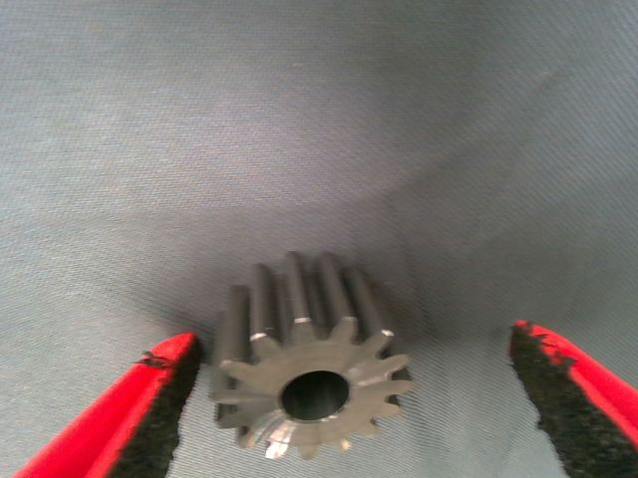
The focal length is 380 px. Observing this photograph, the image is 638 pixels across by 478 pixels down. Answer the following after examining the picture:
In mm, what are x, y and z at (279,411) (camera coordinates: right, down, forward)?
(-10, 39, 83)

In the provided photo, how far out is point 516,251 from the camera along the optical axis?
4.06 inches

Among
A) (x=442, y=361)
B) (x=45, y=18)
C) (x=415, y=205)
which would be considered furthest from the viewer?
(x=442, y=361)

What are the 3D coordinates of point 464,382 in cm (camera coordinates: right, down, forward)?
(4.5, 4.9, 12.4)

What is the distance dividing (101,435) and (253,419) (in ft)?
0.099

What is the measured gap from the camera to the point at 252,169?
3.27 inches

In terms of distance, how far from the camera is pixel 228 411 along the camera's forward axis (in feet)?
0.266

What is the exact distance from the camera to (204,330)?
9.9 centimetres

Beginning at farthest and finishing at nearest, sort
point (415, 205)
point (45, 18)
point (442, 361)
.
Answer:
point (442, 361) → point (415, 205) → point (45, 18)

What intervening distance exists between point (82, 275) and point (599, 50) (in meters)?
0.128

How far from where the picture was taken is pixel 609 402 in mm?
66

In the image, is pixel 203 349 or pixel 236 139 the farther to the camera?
pixel 203 349

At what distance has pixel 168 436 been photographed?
3.02 inches

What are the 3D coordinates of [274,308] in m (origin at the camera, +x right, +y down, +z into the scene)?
(-0.011, 0.016, 0.083)

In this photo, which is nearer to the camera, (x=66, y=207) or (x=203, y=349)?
(x=66, y=207)

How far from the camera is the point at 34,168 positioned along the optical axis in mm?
76

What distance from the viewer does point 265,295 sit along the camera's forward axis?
0.279 ft

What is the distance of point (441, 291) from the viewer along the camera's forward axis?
0.343ft

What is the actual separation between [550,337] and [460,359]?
0.037 metres

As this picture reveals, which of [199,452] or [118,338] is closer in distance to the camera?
[118,338]

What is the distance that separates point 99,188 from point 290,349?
0.170 feet

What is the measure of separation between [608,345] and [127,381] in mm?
143
